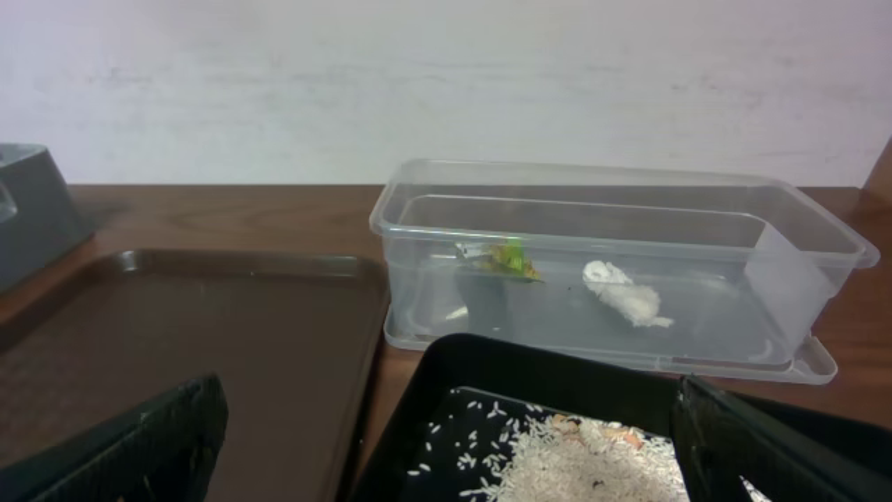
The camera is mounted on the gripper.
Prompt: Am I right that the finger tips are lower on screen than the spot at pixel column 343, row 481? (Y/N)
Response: N

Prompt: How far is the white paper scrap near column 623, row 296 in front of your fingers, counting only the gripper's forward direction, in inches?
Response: 8

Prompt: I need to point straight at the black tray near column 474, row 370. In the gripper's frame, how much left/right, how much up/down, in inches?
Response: 1 right, 5 down

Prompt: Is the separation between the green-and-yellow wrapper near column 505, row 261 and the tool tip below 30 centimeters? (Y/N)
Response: Y

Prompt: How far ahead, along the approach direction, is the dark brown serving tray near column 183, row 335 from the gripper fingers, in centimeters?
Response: 22

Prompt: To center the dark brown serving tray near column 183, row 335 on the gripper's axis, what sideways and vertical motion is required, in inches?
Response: 8 left, 5 down

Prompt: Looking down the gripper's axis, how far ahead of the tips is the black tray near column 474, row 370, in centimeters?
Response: 17

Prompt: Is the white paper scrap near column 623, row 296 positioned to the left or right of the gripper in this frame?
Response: right

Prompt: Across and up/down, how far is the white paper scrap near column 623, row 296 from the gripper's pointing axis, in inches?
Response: 5 right, 3 down

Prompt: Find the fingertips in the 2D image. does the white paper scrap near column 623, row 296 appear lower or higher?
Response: higher

